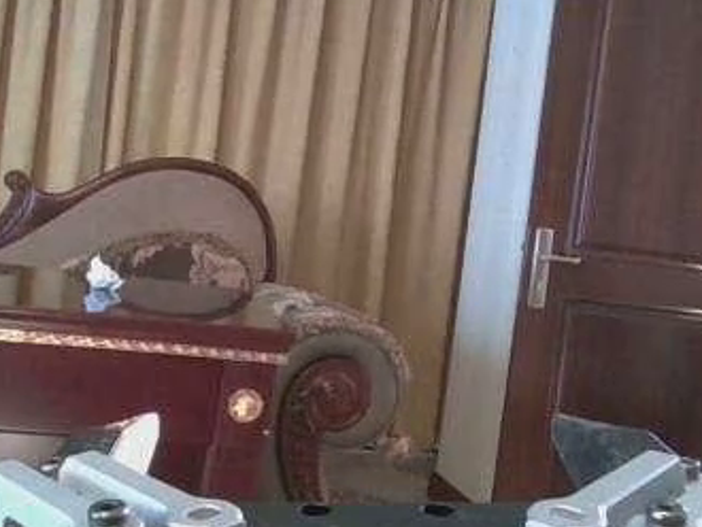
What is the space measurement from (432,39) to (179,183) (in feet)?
4.452

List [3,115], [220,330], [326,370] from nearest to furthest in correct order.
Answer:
1. [220,330]
2. [326,370]
3. [3,115]

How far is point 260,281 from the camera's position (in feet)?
8.507

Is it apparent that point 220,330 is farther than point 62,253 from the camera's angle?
No

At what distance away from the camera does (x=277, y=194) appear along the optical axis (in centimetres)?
320.0

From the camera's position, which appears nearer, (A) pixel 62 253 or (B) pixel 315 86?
(A) pixel 62 253

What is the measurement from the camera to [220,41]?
3097 mm

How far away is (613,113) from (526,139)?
0.273 meters

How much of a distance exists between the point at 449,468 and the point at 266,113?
1.485 meters

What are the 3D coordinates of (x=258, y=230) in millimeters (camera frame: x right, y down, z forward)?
(-294, -106, 2629)

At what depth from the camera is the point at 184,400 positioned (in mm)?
1021

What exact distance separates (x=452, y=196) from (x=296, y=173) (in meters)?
0.668

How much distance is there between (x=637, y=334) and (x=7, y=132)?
7.236ft

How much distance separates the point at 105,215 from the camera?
8.136ft

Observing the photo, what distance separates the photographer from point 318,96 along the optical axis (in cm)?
323.9

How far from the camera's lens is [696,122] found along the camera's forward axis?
8.269 ft

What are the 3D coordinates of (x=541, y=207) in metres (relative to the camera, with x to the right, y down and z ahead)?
(0.563, -0.170, 2.498)

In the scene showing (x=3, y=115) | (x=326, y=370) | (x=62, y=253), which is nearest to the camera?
(x=326, y=370)

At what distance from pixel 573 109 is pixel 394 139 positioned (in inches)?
36.57

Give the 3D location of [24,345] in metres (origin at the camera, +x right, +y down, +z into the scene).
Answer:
(-0.381, 0.095, 0.958)

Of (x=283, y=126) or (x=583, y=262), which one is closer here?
(x=583, y=262)

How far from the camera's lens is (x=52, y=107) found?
2916 mm

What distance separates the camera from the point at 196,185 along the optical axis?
8.418 ft
